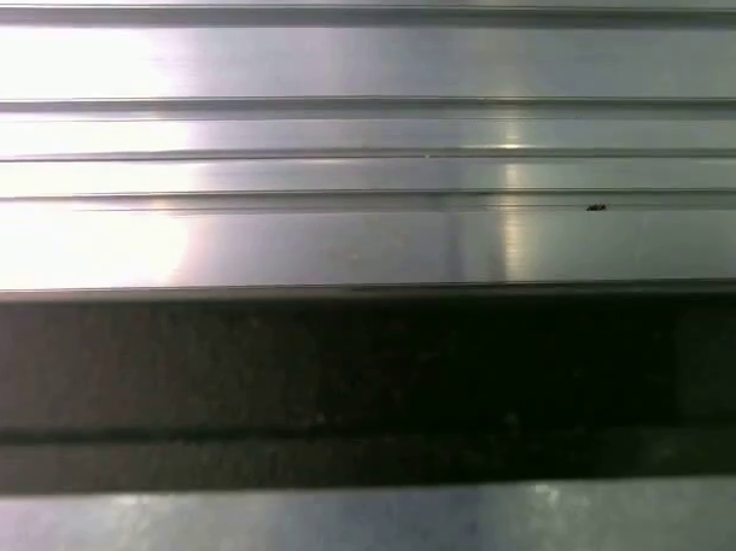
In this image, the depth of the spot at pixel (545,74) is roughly 20.9 centimeters.
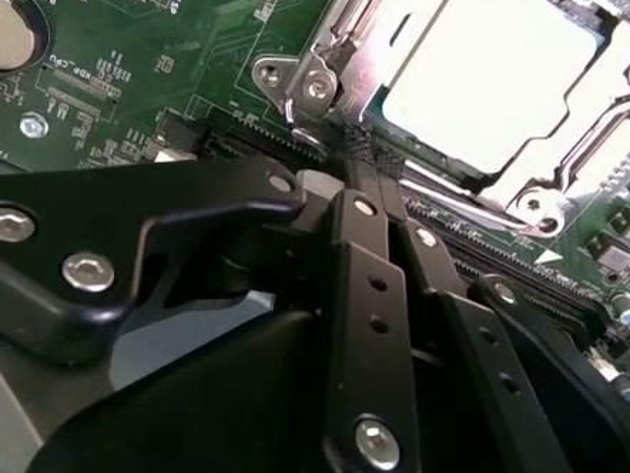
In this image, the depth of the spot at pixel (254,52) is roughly 14.5 centimeters.
